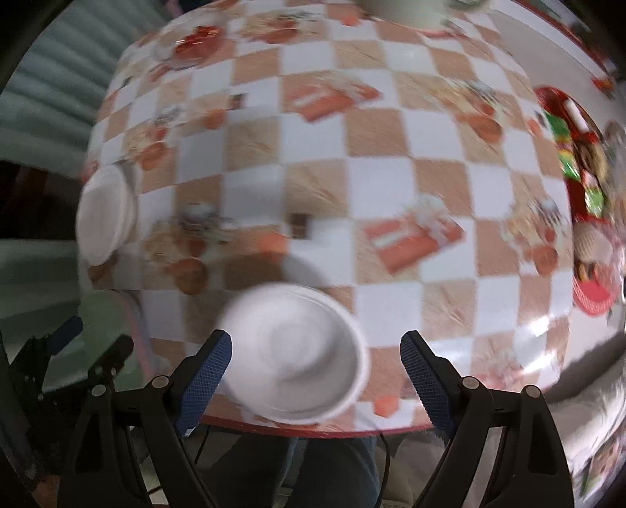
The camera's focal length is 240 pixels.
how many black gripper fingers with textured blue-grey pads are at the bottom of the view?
two fingers
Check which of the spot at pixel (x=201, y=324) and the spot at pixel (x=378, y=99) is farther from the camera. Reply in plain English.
That's the spot at pixel (x=201, y=324).
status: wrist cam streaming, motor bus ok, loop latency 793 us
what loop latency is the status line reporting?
793 us
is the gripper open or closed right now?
The gripper is open.
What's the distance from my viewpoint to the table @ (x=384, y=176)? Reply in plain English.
Looks like 20.8 cm.
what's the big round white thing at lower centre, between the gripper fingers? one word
bowl
